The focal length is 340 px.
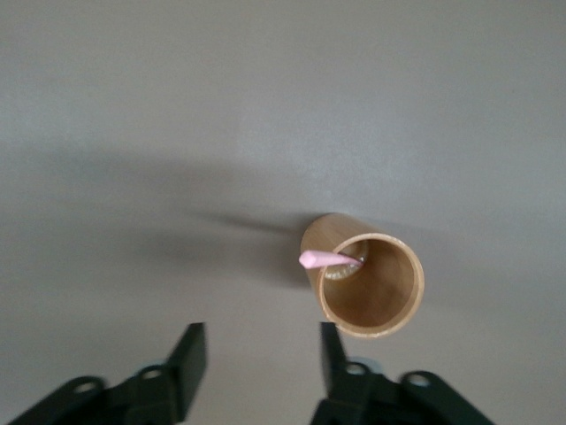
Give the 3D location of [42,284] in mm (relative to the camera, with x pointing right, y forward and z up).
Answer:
(-260, 362, -76)

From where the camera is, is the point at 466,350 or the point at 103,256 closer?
the point at 103,256

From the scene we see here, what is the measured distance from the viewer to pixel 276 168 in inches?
14.05

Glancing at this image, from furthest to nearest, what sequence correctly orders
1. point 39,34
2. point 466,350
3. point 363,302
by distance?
point 466,350 > point 39,34 > point 363,302

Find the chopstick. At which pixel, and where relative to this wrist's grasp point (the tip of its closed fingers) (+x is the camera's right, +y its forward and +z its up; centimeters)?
[325, 260], offset (4.1, 8.8, 2.5)

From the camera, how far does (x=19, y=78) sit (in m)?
0.33

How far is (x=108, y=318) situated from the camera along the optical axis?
1.217 feet

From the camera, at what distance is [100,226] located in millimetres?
357

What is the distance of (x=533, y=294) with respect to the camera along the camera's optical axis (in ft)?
1.28

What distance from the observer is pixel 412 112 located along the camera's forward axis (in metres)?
0.35

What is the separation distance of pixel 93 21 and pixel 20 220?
214mm

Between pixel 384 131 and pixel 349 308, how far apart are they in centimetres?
18.4

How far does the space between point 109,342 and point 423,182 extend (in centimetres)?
38.5

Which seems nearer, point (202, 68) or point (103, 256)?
point (202, 68)

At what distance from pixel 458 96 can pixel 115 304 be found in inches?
16.80

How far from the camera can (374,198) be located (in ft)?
1.20

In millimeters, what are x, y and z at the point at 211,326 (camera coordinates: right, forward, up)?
(-81, 378, -124)

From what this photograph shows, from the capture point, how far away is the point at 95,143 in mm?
345
